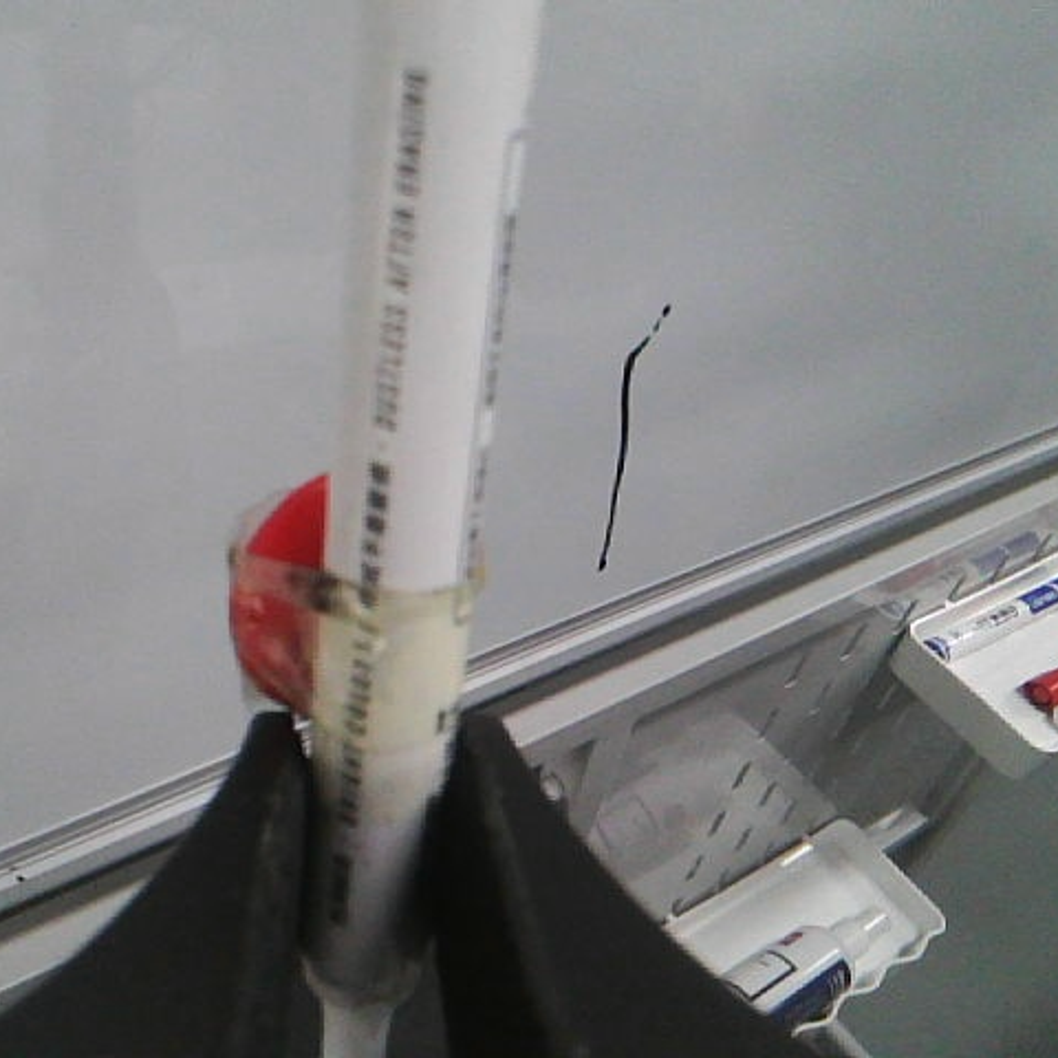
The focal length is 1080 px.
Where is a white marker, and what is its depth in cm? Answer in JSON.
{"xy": [446, 87], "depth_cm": 7.2}
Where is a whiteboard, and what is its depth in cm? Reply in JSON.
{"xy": [9, 258], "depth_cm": 17.0}
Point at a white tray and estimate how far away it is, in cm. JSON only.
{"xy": [975, 693], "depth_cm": 53.3}
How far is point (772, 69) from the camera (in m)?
0.240
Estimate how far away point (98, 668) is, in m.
0.239
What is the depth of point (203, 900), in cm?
7.8
